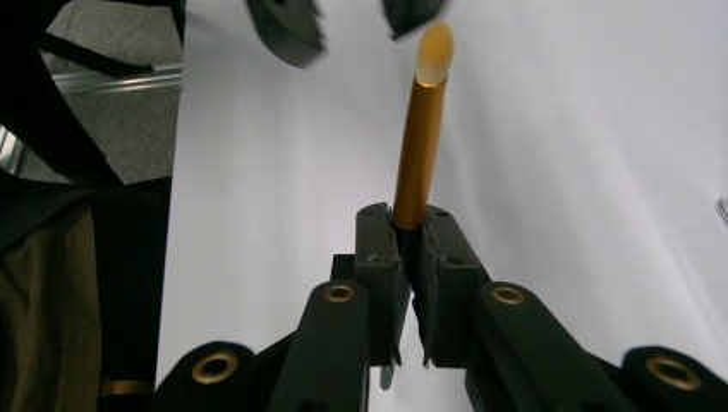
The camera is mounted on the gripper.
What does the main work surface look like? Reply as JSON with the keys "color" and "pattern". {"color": "white", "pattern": "plain"}
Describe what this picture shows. A black gripper holds a small brush with a gold-colored handle and pale bristles over a white surface, with the jaws of another gripper at the top edge.
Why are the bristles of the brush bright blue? They aren't blue; they're pale cream-yellow.
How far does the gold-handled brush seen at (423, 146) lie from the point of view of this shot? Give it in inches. 3.3
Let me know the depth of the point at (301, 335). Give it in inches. 2.3
